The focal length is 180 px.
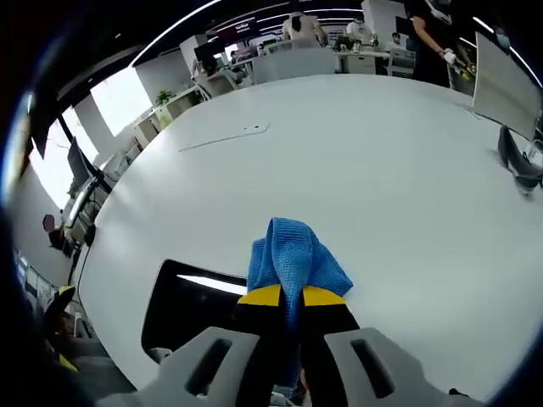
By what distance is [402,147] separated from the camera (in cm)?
26.0

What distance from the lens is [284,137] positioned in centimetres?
35.4

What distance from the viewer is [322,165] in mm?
272

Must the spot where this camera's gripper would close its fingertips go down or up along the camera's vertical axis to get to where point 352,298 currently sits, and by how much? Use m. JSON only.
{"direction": "down", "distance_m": 0.035}

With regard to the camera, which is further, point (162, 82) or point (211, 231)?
point (162, 82)

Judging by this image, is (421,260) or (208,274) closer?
(421,260)

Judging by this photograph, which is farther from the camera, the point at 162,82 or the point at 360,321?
the point at 162,82

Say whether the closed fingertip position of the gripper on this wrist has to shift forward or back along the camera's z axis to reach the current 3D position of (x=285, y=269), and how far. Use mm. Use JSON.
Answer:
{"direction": "back", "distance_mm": 25}

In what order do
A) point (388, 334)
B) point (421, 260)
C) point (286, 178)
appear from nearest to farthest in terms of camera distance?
1. point (388, 334)
2. point (421, 260)
3. point (286, 178)

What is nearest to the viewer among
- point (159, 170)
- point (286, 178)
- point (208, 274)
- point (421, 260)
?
point (421, 260)

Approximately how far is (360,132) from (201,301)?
38.9cm

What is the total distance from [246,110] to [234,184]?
387 millimetres

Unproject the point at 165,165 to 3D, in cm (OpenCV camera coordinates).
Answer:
(-34.9, -12.3, 44.9)

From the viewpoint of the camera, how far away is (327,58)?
0.668 metres

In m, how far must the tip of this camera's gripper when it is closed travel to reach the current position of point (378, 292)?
0.092

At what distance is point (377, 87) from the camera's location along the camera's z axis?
1.617 feet

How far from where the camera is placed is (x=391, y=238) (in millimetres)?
172

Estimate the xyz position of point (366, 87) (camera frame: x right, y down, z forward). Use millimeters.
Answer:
(325, -446, 504)

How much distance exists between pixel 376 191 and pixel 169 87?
5.607 meters

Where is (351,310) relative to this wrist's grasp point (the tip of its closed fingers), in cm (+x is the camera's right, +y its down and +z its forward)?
(5.6, 4.4, 1.1)

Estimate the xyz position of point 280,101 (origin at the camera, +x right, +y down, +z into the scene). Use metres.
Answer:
(0.000, -0.355, 0.529)

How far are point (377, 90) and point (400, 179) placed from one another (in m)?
0.491

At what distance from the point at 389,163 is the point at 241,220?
0.247 meters

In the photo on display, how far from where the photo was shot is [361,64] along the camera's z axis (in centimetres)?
178.6

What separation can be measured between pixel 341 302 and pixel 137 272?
32.7 cm

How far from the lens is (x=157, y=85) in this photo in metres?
3.195

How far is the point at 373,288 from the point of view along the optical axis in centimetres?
14.6
